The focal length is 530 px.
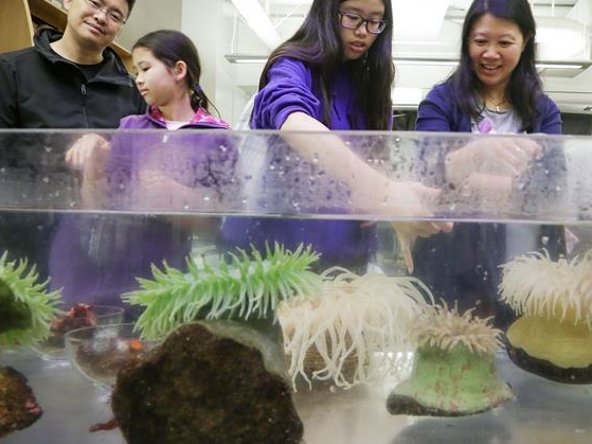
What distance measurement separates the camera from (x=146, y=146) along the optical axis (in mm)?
721

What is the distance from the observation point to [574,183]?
641 millimetres

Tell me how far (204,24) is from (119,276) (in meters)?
6.07

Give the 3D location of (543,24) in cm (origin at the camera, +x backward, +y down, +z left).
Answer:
(-549, -211, -266)

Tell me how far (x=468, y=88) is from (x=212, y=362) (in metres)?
1.14

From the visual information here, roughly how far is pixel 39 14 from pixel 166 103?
7.19 feet

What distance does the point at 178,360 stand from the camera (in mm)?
682

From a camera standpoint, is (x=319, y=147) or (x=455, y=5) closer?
(x=319, y=147)

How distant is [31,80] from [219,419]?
1.53 m

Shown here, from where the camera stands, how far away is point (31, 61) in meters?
1.84

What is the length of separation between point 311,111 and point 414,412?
0.67 m

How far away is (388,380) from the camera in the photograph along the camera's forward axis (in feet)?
2.38

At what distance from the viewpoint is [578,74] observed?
6889 mm

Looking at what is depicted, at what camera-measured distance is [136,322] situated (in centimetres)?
76

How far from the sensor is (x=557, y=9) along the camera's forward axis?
6340mm

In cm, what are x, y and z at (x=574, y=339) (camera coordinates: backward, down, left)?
(-74, 18, -42)

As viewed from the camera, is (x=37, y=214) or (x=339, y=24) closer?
(x=37, y=214)

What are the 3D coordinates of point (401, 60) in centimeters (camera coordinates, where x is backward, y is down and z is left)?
(-579, -177, -118)

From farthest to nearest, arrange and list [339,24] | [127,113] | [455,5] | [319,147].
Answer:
[455,5]
[127,113]
[339,24]
[319,147]

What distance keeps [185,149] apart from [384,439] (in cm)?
47

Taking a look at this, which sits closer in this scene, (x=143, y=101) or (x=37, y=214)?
(x=37, y=214)

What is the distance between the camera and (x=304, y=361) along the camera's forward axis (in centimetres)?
72

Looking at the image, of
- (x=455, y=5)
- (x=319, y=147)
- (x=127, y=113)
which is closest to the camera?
(x=319, y=147)
